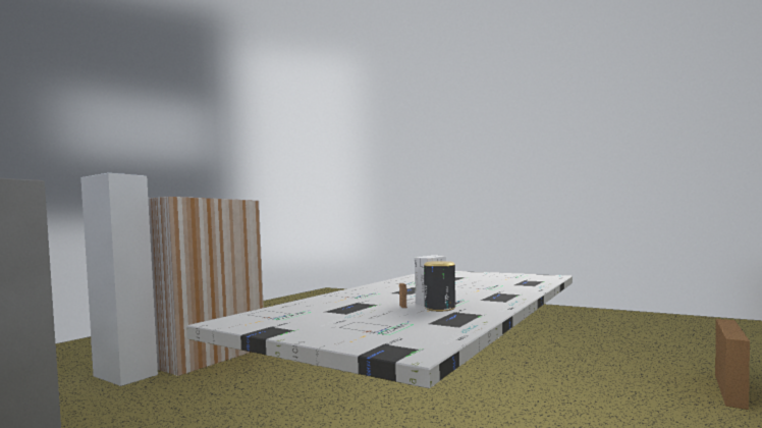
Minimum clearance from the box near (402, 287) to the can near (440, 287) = 43 mm
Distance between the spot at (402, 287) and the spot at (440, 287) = 100 mm
